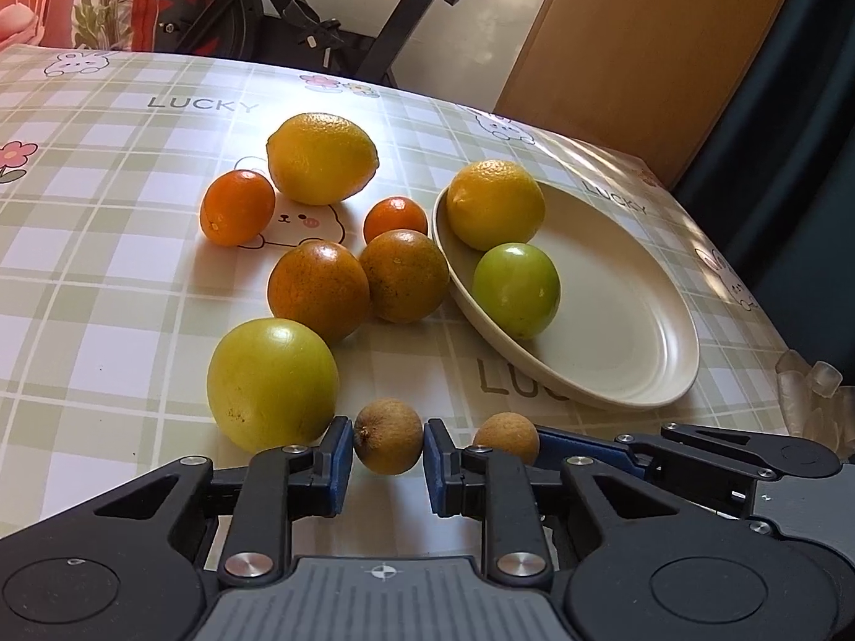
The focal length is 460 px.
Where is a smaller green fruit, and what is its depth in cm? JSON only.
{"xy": [516, 282], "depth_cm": 21.0}
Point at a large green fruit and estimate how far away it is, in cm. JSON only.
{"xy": [271, 385], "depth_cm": 13.6}
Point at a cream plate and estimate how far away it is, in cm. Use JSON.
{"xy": [618, 343], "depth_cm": 26.0}
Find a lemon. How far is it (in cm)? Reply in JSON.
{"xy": [320, 159], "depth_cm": 23.3}
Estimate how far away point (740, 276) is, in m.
0.496
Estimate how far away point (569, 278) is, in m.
0.290
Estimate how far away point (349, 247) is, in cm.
25.2
